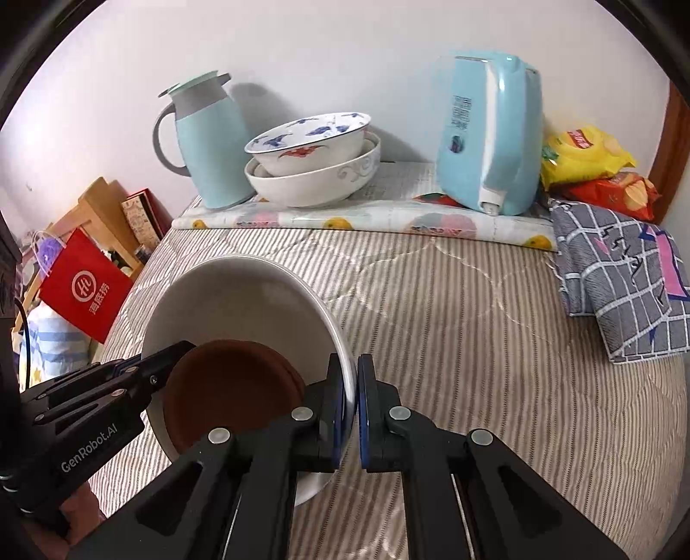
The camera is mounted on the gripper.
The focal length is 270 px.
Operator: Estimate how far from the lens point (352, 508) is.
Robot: Looks like 0.158m.
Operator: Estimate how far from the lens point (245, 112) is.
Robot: Looks like 0.376m.
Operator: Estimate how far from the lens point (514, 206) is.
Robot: Looks like 0.271m.
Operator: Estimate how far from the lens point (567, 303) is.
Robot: Looks like 0.212m.
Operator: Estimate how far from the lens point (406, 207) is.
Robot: Looks like 0.295m.
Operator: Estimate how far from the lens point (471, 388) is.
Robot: Looks like 0.198m.
